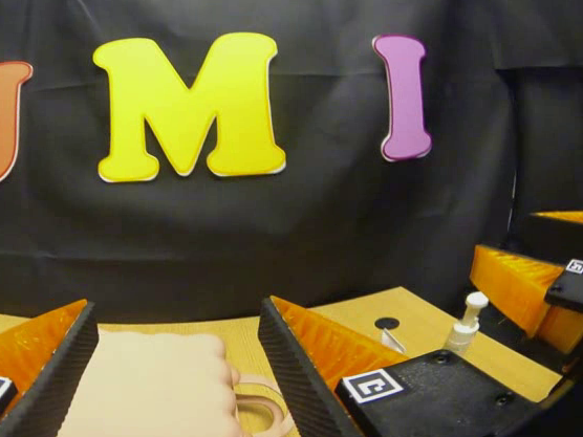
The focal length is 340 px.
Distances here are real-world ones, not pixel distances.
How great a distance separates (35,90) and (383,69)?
710 mm

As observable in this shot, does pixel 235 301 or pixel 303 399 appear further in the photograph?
pixel 235 301

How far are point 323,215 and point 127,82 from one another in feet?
1.51

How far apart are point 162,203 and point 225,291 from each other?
0.765 feet

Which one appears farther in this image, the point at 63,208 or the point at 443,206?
the point at 443,206

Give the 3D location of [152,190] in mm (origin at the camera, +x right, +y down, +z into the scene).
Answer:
(-237, -53, 538)

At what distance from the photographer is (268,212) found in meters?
0.61

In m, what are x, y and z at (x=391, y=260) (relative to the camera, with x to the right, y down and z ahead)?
(0.235, 0.113, 0.751)

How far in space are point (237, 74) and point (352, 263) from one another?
1.610 ft

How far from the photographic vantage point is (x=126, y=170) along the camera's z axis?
1.693ft

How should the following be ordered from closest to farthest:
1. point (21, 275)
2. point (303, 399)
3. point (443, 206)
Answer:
1. point (303, 399)
2. point (21, 275)
3. point (443, 206)

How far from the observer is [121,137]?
50.0cm

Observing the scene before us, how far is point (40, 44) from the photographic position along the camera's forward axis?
40.9 centimetres

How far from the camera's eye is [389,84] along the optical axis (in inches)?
25.76

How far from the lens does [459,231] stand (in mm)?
807

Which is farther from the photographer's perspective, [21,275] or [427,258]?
[427,258]

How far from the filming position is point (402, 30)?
648mm

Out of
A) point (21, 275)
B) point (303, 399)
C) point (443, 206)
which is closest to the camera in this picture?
point (303, 399)

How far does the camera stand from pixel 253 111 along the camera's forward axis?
22.36 inches

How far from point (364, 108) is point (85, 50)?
56.0cm

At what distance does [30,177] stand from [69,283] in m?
0.24

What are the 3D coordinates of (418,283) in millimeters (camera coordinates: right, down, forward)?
(331, 192, 801)

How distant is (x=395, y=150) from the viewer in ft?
2.26
